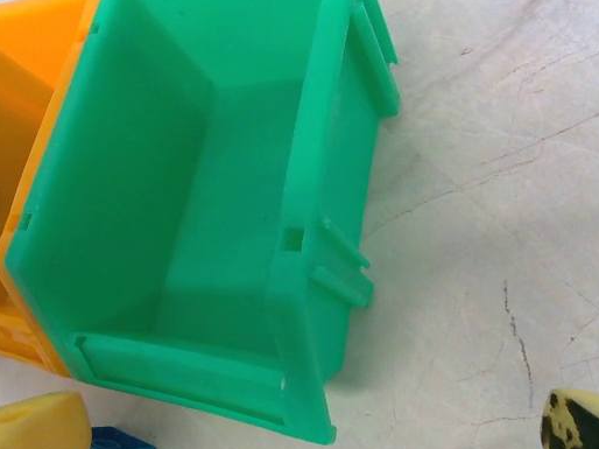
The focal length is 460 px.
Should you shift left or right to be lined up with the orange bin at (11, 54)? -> left
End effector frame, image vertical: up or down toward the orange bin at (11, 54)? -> up
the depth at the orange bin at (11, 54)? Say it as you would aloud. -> twenty-seven centimetres
